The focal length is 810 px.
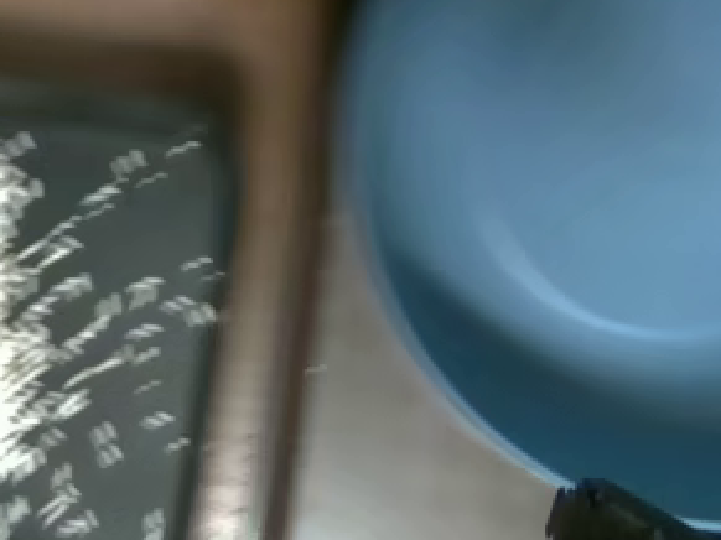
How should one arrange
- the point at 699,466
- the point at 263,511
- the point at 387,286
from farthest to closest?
the point at 263,511, the point at 699,466, the point at 387,286

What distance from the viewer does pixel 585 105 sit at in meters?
0.261

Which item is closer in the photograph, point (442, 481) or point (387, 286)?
point (387, 286)

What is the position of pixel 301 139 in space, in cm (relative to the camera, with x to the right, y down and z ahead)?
(-2.0, -4.2, 25.9)

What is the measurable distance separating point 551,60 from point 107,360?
0.555 ft

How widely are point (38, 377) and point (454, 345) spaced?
0.445 ft

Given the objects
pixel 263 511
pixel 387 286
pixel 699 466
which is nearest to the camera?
pixel 387 286

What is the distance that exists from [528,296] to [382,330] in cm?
4.6

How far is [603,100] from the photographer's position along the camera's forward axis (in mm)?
261

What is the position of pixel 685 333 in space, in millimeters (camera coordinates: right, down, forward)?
(97, 19, 269)

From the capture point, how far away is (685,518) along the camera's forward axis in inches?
8.86

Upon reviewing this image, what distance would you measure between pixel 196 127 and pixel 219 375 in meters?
0.081

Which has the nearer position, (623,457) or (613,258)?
(623,457)

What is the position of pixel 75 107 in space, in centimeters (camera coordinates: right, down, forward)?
(-9.4, -5.4, 25.3)

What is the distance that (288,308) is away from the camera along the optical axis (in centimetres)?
26.0

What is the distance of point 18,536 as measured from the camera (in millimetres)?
261

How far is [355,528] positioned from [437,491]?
29 millimetres

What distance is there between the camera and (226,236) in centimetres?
25.9

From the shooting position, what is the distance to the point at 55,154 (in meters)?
0.253

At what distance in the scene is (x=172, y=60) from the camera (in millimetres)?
255

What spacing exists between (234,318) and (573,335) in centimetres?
10.6

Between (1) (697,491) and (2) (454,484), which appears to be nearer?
(1) (697,491)

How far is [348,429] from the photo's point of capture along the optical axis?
0.267 m
